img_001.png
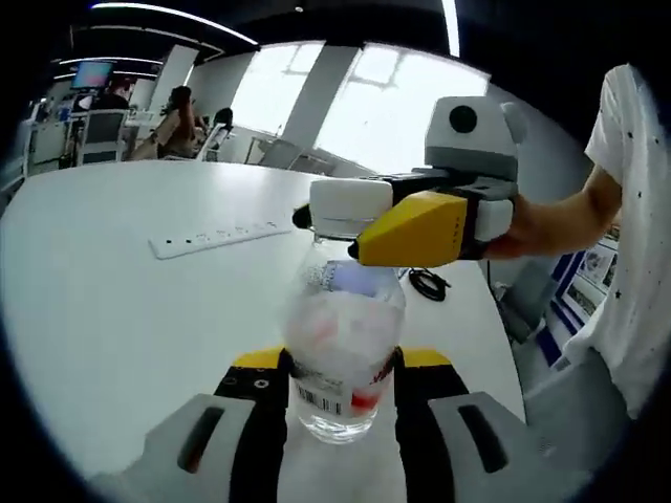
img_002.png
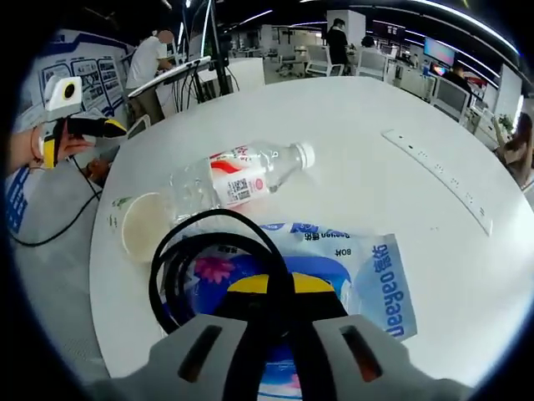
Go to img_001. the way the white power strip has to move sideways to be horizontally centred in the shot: right.
